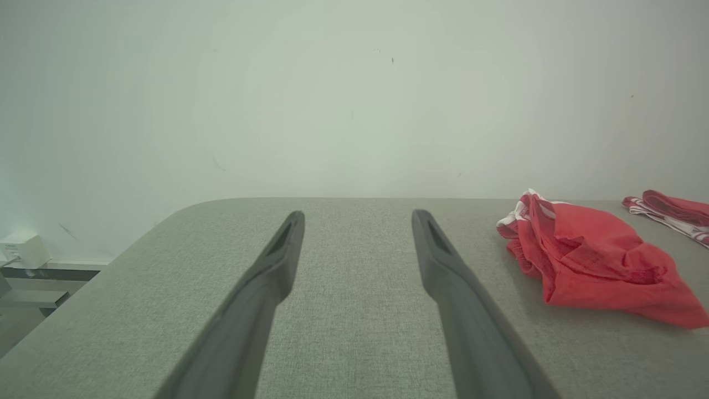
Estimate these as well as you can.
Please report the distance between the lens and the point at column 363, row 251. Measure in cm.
~33.3 cm

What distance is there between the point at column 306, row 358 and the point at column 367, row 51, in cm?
~56.5 cm

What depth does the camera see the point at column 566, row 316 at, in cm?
~25.1 cm

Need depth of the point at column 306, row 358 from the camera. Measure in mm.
~217 mm

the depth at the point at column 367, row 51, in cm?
~55.0 cm

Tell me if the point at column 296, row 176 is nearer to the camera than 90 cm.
yes

